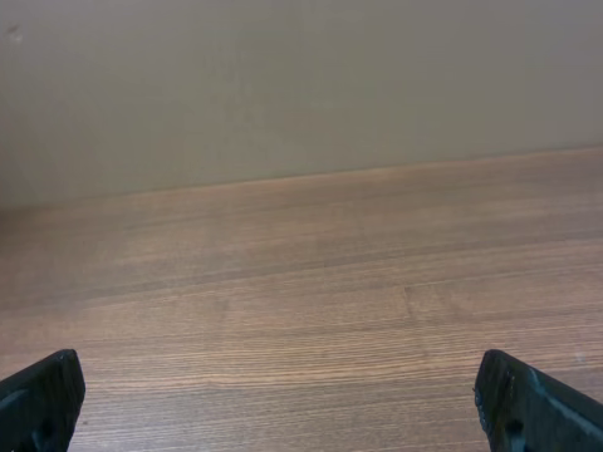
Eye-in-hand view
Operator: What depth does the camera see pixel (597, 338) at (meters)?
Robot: It's 0.305 meters away.
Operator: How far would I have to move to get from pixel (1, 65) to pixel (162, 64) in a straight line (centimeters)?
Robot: The distance is about 21.7 centimeters.
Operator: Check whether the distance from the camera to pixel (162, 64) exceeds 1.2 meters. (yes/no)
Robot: No.
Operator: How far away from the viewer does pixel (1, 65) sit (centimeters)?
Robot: I'd estimate 52.5 centimeters.
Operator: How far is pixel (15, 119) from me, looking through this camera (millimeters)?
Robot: I'd estimate 562 millimeters.
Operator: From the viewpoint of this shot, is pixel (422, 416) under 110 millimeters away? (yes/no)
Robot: No.
